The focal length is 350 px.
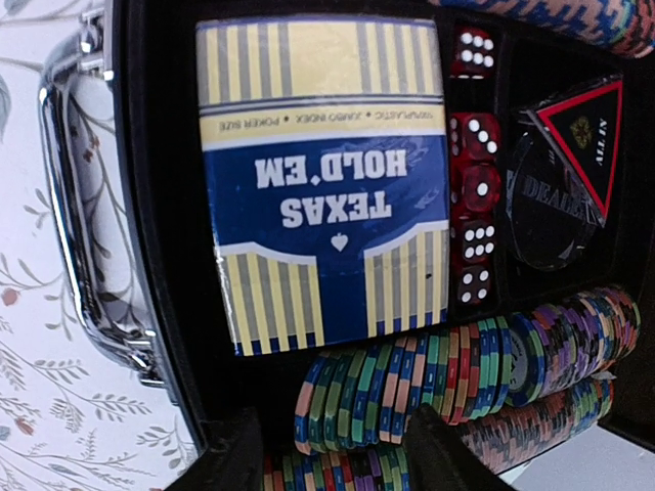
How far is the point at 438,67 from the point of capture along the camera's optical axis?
0.281 ft

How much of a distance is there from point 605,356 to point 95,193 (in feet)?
0.674

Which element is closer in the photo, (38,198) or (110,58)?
(110,58)

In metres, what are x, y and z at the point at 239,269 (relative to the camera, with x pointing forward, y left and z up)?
(0.087, 0.023, -0.007)

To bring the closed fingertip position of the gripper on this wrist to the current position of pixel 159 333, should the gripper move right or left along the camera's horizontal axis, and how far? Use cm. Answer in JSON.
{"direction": "left", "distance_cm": 4.6}

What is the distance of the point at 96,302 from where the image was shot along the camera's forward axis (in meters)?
0.104

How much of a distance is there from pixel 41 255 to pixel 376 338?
125mm

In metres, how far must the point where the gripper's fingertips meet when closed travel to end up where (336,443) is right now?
0.011

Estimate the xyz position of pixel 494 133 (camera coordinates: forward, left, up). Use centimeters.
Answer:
(9.9, -5.3, 3.5)

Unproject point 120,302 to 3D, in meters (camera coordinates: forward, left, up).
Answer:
(0.110, 0.076, -0.021)

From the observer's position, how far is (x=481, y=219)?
10.8 centimetres

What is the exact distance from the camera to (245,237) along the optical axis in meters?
0.086

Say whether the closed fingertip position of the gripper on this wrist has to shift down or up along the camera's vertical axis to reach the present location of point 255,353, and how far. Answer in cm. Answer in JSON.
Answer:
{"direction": "up", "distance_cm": 2.2}

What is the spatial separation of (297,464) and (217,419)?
0.127 feet

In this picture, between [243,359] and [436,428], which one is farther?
[243,359]

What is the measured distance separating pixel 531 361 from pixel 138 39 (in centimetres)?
14.9

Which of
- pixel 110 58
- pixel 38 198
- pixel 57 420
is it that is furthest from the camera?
pixel 57 420

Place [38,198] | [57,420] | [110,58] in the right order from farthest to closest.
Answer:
[57,420]
[38,198]
[110,58]

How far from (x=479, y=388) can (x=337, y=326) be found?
0.053 m

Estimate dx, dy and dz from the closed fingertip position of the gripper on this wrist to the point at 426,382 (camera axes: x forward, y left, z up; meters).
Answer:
(0.005, -0.028, 0.010)

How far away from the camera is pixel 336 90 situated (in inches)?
3.23

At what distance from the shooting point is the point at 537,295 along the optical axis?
118 mm

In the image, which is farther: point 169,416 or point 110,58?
point 169,416

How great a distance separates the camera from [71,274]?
0.321ft

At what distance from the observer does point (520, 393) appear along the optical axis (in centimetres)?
10.7

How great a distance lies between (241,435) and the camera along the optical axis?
7.6 cm

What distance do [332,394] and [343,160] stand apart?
0.066 m
